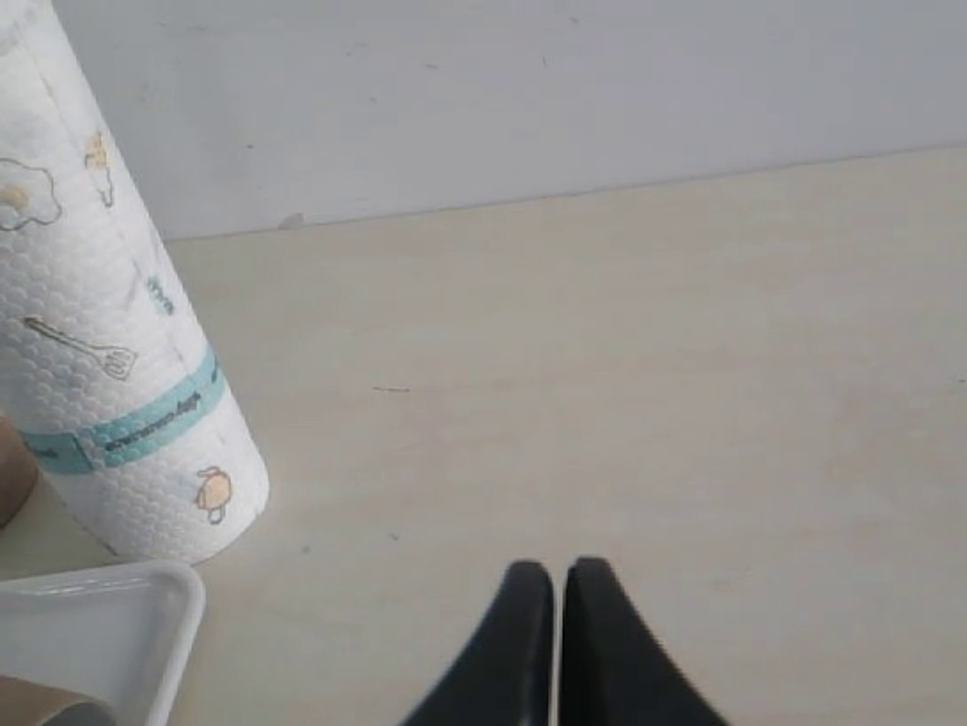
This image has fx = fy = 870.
<question>Should a hand pushing the paper towel roll near x=116, y=394 toward the gripper rest on its right side, camera's view?</question>
<answer>No.</answer>
<question>Is the pixel column number of the white tray near x=109, y=634 lower than that of the image's centre column?</question>
<answer>Yes.</answer>
